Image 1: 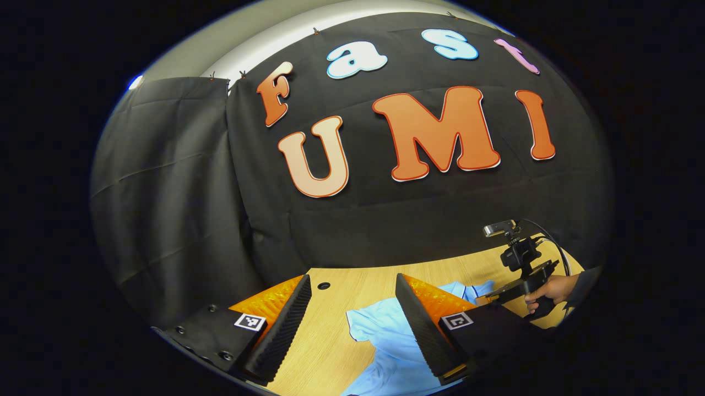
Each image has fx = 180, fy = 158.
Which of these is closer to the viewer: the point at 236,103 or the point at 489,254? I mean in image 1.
point at 489,254
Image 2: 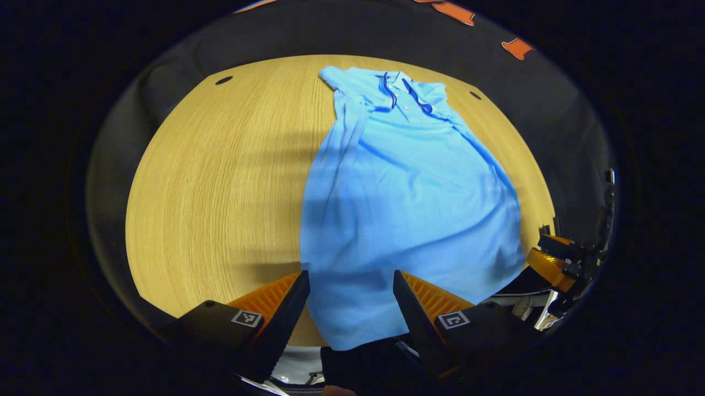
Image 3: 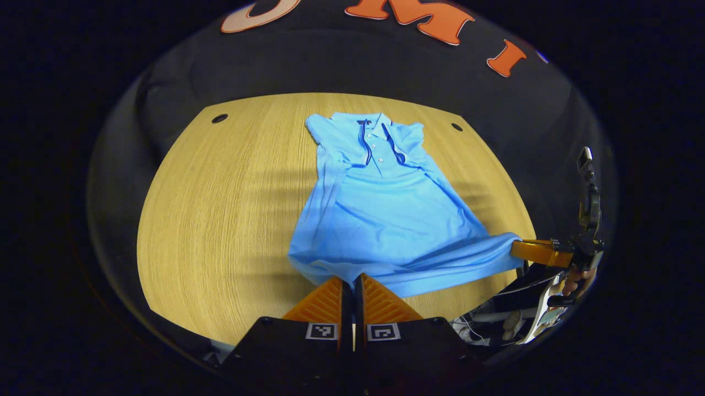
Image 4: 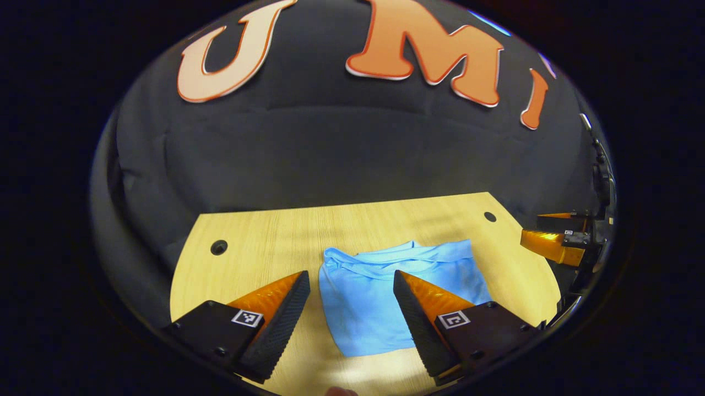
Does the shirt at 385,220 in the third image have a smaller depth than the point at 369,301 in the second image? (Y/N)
N.
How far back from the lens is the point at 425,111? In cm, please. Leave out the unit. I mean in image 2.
29
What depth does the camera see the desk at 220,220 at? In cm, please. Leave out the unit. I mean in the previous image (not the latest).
25
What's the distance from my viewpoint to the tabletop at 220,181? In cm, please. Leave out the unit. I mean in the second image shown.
19
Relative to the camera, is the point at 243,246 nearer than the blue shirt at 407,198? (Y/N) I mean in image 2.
Y.
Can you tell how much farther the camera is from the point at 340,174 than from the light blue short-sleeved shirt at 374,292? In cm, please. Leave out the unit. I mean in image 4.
11
